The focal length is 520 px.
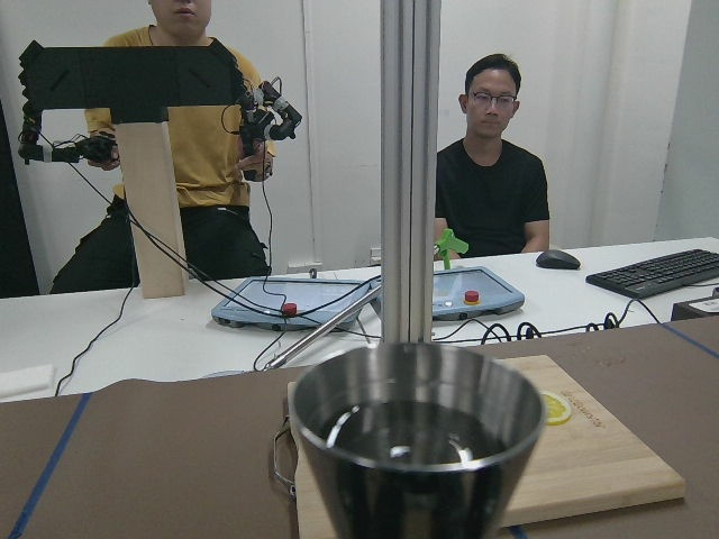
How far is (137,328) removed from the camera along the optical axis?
1.056 meters

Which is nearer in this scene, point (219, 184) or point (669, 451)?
point (669, 451)

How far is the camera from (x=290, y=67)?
233.5 centimetres

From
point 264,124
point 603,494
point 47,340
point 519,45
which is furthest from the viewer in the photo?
point 519,45

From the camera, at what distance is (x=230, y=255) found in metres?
1.476

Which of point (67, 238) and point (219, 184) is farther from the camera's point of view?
point (67, 238)

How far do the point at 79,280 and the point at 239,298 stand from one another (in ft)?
1.849

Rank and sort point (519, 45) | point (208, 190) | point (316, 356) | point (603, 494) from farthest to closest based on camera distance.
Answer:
point (519, 45), point (208, 190), point (316, 356), point (603, 494)

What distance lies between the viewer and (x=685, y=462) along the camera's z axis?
0.492 meters

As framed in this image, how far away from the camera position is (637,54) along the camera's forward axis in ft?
7.350

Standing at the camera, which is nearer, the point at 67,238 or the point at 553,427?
the point at 553,427

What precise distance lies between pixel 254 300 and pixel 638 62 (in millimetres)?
2065

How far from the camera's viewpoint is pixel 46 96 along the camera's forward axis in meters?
1.049

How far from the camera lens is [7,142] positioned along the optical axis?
6.826ft

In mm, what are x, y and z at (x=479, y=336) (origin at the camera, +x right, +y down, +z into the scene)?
(224, 121, 985)

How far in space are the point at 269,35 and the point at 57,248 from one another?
52.14 inches

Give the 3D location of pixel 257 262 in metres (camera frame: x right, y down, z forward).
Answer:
(-0.291, -0.029, 1.484)

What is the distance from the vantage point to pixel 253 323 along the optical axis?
1.031 metres

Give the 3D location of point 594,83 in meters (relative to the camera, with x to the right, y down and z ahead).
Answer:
(1.094, -0.881, 2.433)

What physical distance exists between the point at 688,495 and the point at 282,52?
2280mm

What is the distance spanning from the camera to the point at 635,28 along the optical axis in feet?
7.298

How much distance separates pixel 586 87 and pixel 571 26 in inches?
11.67

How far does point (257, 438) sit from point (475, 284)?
2.428 ft
